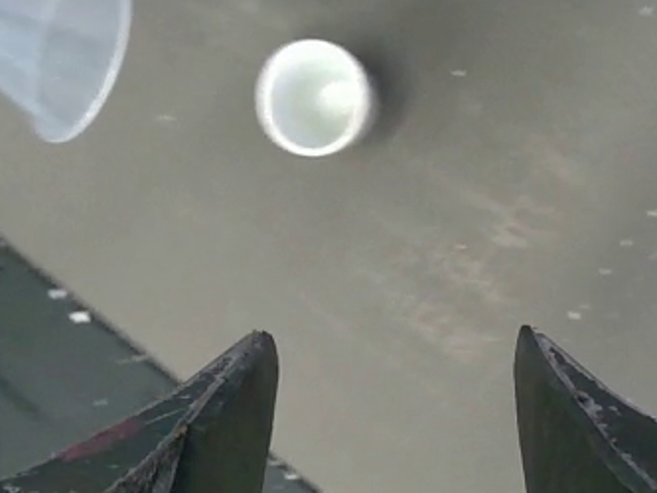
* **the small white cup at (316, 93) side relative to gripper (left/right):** left
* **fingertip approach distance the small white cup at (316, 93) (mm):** 180
